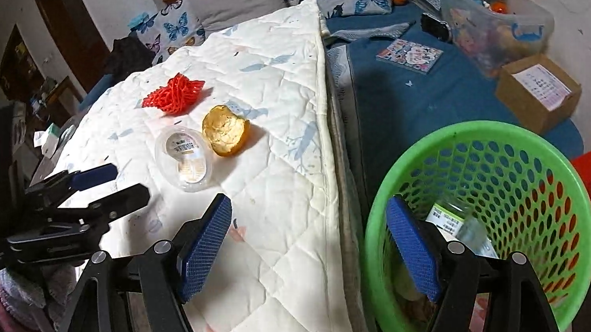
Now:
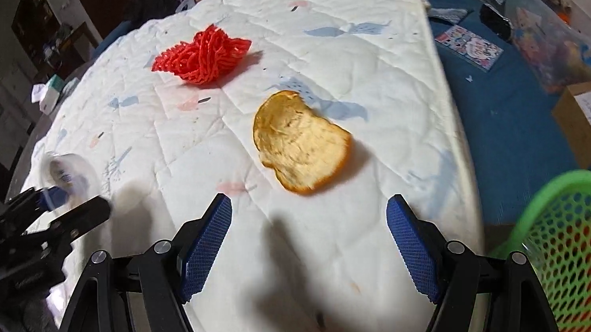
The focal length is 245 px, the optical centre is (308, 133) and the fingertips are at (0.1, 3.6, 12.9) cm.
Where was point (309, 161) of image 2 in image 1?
[233, 142]
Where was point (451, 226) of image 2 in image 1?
[309, 161]
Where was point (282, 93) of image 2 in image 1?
[217, 107]
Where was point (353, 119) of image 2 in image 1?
[260, 117]
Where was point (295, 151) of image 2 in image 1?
[227, 138]
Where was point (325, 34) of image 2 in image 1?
[253, 69]
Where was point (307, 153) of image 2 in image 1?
[232, 138]
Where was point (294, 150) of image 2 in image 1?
[226, 138]
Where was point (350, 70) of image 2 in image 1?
[262, 89]
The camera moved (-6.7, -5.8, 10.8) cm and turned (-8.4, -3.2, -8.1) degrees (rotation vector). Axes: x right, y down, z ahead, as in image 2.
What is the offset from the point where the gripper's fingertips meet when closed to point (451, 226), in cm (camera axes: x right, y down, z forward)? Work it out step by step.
Same point in image 1: (309, 161)
Lens distortion: too large to triangulate
Depth: about 11.2 cm
Right of the camera: about 7.9 cm
Down from the camera: about 5.2 cm
From the fingertips = (right, down, depth) - fingertips = (7.9, 5.2, 11.2) - (0.1, 3.6, 12.9) = (7.8, 1.6, -1.7) cm
Between the fingers? no
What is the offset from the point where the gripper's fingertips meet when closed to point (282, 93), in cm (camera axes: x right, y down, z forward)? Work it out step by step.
Same point in image 1: (217, 107)
Lens distortion: too large to triangulate
Depth: about 16.4 cm
Right of the camera = (x - centre x) * depth / focal length = (282 - 308) * 16.4 / 245 = -1.7 cm
Down from the camera = (y - centre y) * depth / focal length = (93 - 133) * 16.4 / 245 = -2.7 cm
From the fingertips = (right, down, depth) - fingertips = (-1.7, -2.7, 16.4) - (0.1, 3.6, 12.9) = (-1.8, -6.3, 3.5) cm
Between the fingers? no
